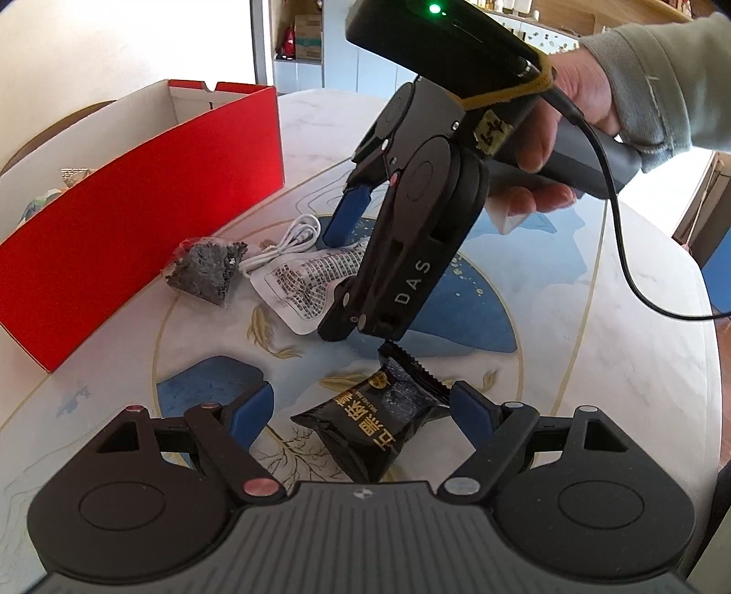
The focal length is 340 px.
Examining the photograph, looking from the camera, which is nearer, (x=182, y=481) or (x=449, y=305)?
(x=182, y=481)

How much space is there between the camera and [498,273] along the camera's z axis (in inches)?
10.06

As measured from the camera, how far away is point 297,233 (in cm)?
26.3

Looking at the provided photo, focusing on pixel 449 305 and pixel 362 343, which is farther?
pixel 449 305

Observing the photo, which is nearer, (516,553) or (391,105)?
(516,553)

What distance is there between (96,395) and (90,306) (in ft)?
0.217

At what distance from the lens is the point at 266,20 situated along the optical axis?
81.36 inches

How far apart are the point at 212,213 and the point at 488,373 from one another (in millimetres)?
245

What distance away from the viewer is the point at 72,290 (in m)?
0.173

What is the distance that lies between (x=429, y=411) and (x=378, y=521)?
4.28 inches

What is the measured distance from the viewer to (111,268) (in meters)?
0.197

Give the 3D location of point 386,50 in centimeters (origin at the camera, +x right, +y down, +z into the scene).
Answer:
(0.8, -8.4, 9.0)

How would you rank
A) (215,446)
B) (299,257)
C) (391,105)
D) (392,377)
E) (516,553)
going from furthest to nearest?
(299,257)
(391,105)
(392,377)
(215,446)
(516,553)

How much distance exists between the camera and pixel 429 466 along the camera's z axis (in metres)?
0.161

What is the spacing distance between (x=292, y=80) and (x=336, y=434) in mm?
3062

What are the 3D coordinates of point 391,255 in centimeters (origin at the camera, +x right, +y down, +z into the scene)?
(1.2, -2.0, 14.1)

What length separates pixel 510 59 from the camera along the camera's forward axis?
84 millimetres

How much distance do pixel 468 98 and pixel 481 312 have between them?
15.7 centimetres

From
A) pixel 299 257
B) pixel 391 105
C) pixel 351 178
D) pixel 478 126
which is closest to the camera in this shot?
pixel 478 126

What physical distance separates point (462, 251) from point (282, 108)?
0.416 meters

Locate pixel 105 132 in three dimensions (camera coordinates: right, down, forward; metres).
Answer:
(-0.300, -0.200, 0.276)

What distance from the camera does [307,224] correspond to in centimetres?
27.0

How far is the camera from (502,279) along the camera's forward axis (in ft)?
0.826
